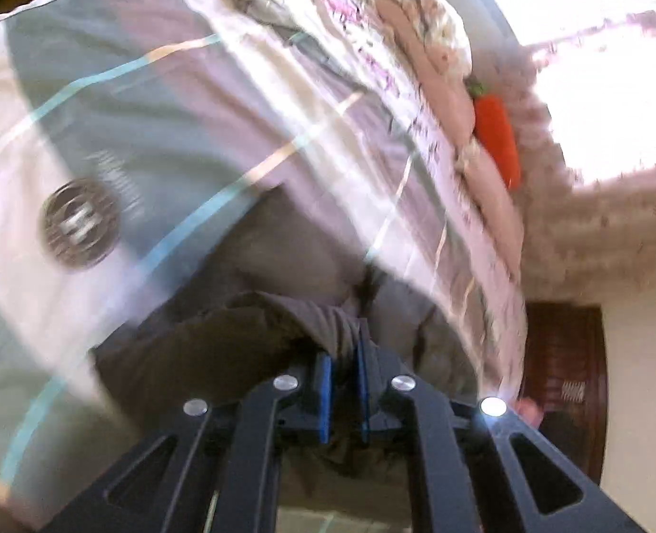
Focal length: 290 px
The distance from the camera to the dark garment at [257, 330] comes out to 5 inches.
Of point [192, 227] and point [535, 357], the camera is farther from point [535, 357].
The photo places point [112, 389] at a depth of 6 inches.
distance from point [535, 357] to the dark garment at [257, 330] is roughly 77 inches
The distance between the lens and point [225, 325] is 5 inches.
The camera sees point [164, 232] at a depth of 10 inches.
